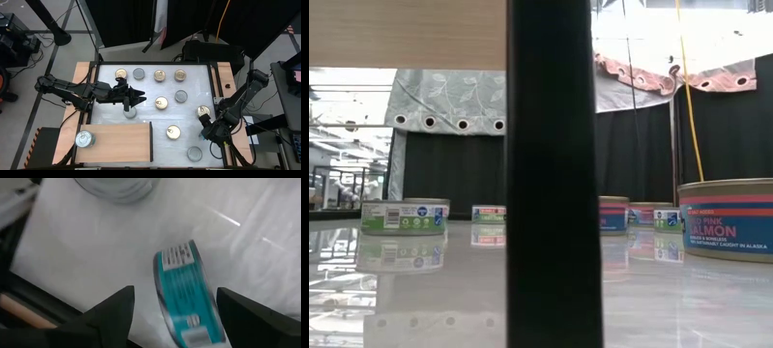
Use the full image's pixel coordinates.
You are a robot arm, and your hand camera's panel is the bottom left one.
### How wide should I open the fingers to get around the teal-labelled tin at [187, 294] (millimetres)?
32 mm

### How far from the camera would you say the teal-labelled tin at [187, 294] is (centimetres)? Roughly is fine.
10 cm

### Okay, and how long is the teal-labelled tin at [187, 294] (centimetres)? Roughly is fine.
7 cm

